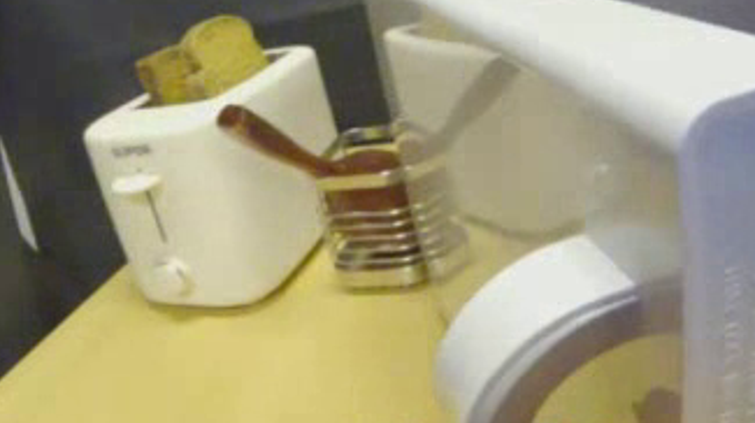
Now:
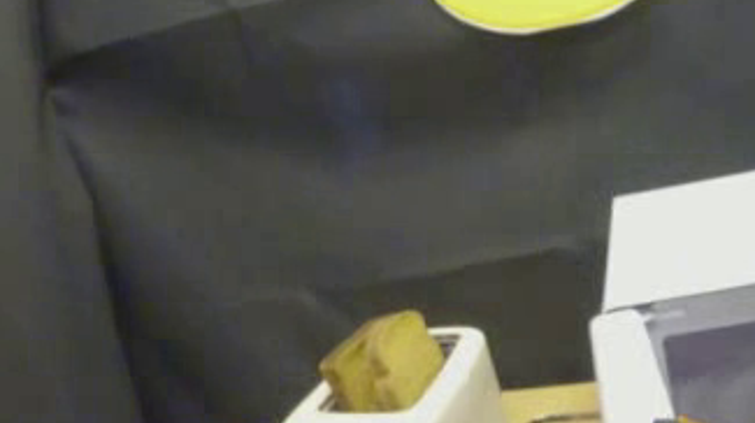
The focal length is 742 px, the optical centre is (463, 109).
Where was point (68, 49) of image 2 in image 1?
out of view
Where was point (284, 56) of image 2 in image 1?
out of view
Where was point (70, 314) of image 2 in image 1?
out of view
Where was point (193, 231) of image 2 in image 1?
out of view
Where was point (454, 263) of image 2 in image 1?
[313, 7]
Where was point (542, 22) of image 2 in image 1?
out of view
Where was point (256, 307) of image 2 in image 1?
[120, 64]
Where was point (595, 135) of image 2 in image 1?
out of view
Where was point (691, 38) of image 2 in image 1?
out of view
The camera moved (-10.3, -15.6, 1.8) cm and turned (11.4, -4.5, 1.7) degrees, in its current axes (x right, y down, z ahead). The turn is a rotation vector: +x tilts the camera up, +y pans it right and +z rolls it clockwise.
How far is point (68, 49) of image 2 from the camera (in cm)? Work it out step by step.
In image 1: out of view, so can't triangulate
Depth by eye ≈ 83.4 cm
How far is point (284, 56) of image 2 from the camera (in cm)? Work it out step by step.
In image 1: out of view, so can't triangulate
Depth by eye ≈ 85.6 cm
